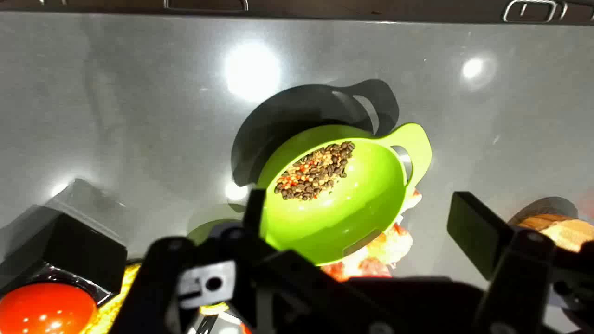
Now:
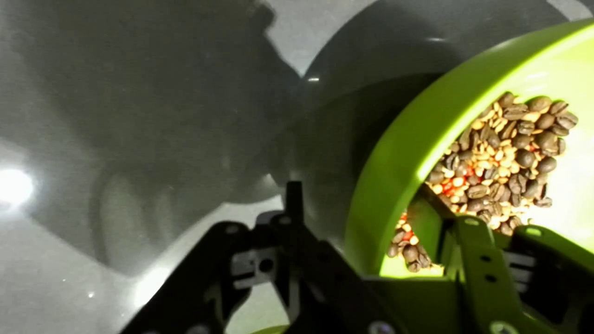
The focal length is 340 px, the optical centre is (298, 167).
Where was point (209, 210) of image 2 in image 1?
[197, 170]
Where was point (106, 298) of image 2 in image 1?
[143, 206]
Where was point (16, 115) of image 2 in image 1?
[116, 126]
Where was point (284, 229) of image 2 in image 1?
on the gripper
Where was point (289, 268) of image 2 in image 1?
on the gripper
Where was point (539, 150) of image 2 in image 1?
[342, 159]
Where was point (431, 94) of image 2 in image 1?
[293, 144]
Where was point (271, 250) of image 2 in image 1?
on the gripper
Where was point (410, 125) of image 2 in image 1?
[284, 155]
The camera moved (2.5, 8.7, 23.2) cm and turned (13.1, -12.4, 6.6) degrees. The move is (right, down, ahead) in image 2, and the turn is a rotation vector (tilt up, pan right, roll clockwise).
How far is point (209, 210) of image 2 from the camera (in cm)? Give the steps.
In image 1: (197, 170)
Lens distortion: small
Corrected for the turn = (197, 170) rotated by (-13.1, 12.4, -6.6) degrees = (277, 255)
Parallax in x = 277 - 209 = 68 px
Pixels from centre = 277 - 298 = -21 px
Depth = (focal length * move right - pixels from centre * move ahead) / parallax = (340 * 2.5 - (-21) * 23.2) / 68 = (850 - (-487.2)) / 68 = 1337.2 / 68 = 19.7 cm
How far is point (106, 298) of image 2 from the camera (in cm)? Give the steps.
In image 1: (143, 206)
Lens distortion: small
Corrected for the turn = (143, 206) rotated by (-13.1, 12.4, -6.6) degrees = (229, 296)
Parallax in x = 229 - 106 = 123 px
Pixels from centre = 229 - 298 = -69 px
Depth = (focal length * move right - pixels from centre * move ahead) / parallax = (340 * 2.5 - (-69) * 23.2) / 123 = (850 - (-1600.8)) / 123 = 2450.8 / 123 = 19.9 cm
